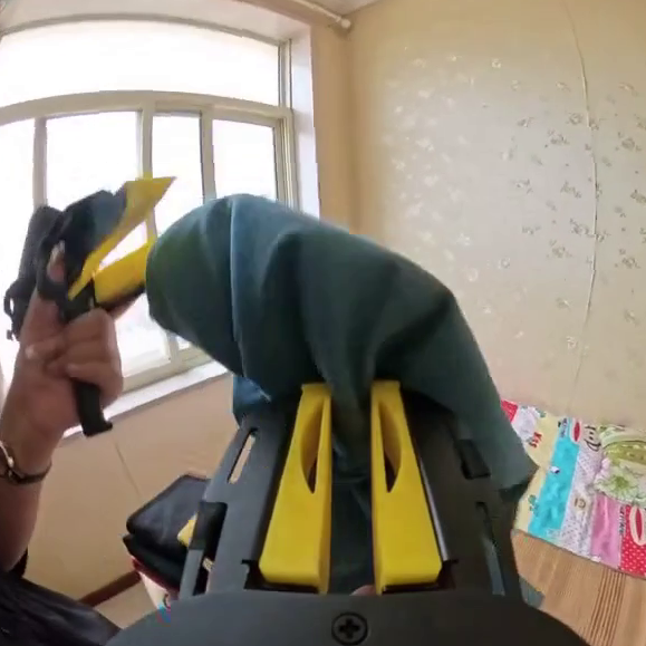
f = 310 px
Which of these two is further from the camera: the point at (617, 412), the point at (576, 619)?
The point at (617, 412)
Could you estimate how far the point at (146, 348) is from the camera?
136.9 cm
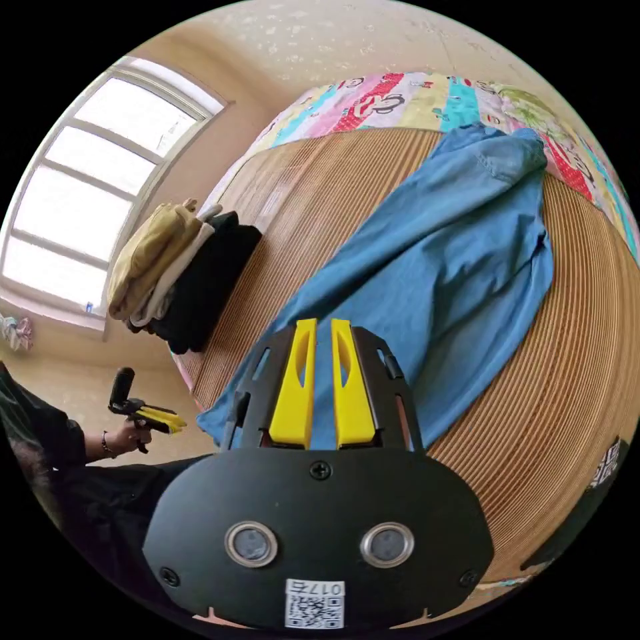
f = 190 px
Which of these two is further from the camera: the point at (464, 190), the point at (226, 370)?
The point at (226, 370)
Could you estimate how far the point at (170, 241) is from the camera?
28.8 cm
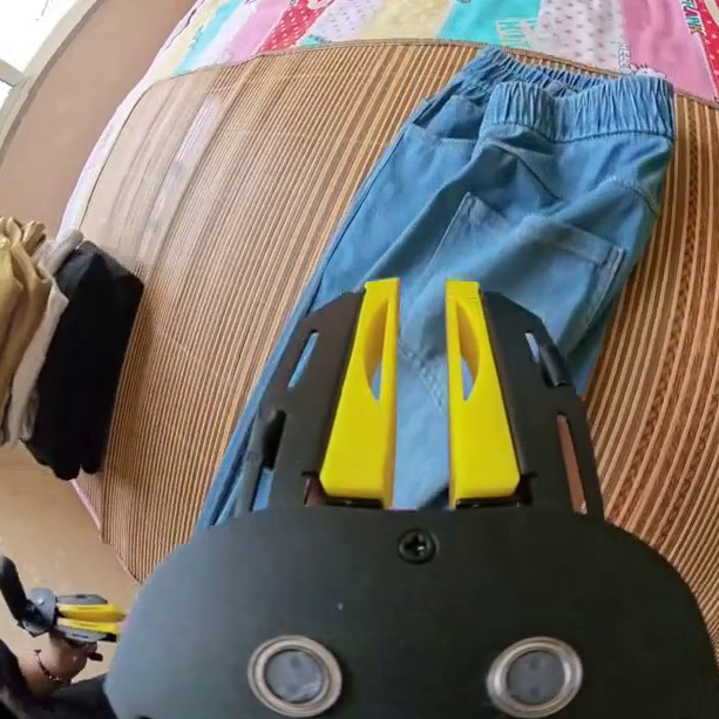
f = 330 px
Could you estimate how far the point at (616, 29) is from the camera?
15.2 cm
